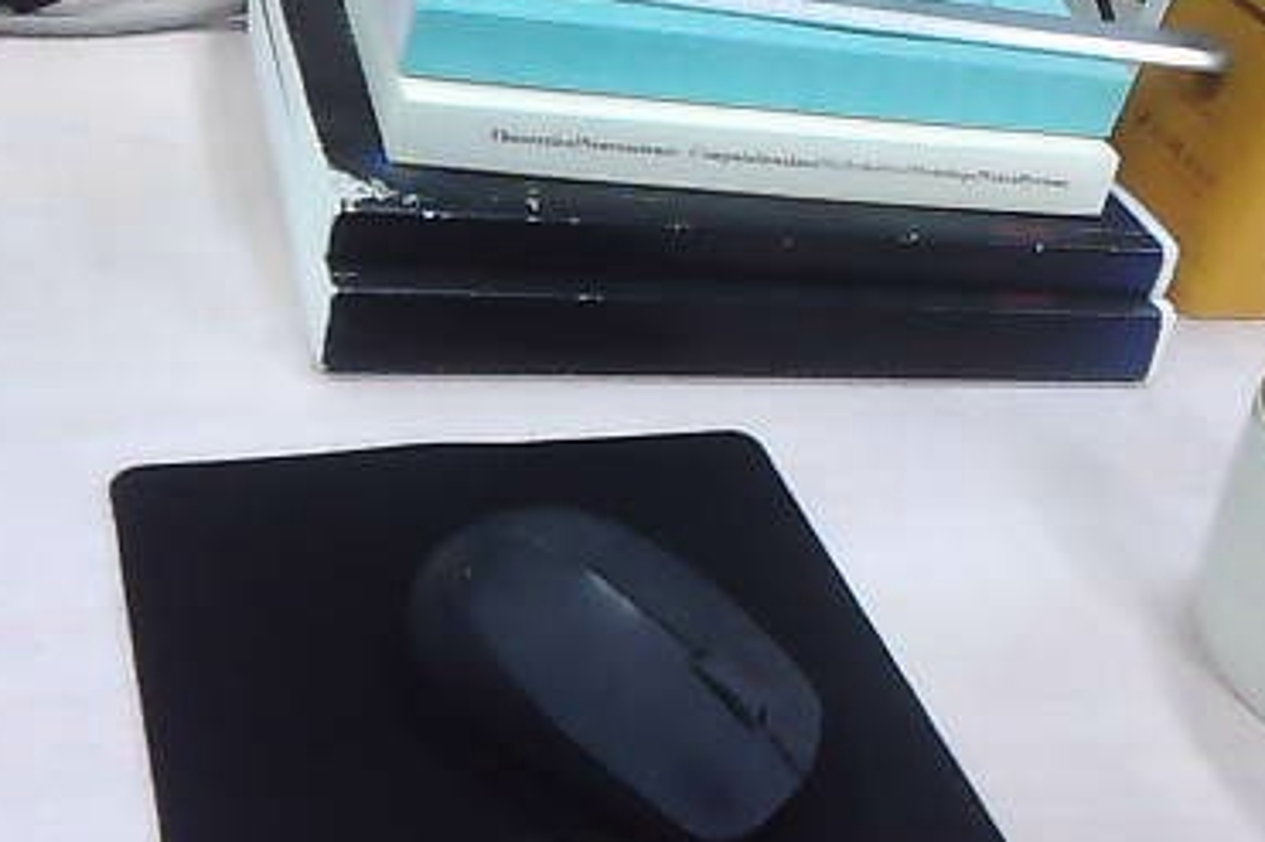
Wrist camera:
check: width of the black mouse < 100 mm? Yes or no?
yes
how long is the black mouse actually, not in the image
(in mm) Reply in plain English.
At its longest, the black mouse measures roughly 95 mm.
